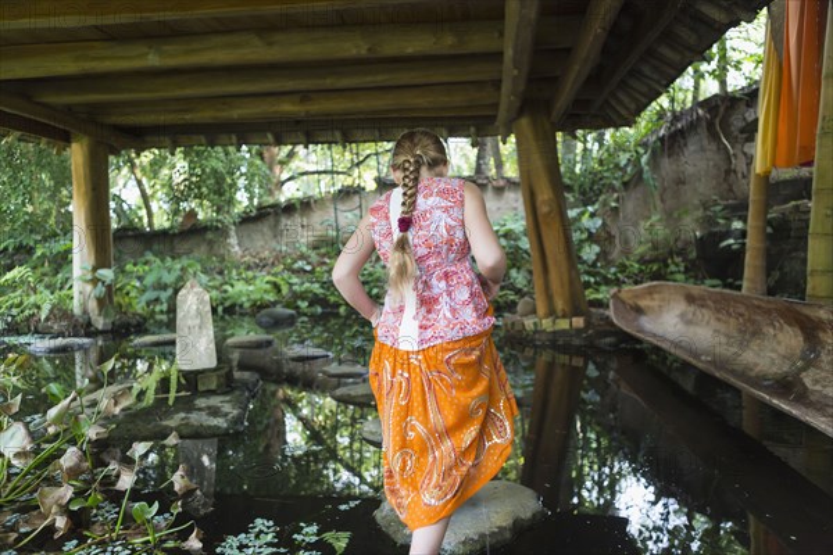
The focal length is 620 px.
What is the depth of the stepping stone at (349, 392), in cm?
471.9
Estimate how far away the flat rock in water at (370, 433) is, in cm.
375.2
